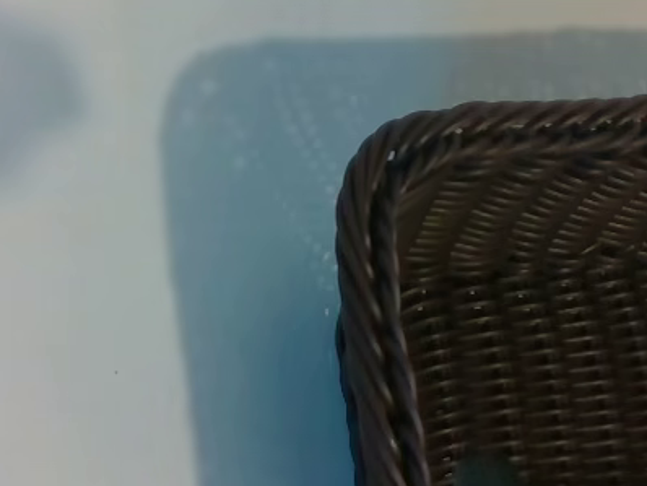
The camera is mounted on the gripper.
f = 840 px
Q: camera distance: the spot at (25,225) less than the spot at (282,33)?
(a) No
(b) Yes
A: b
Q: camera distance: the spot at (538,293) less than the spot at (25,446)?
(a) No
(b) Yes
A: a
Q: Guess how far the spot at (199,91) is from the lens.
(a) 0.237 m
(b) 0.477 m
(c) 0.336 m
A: c
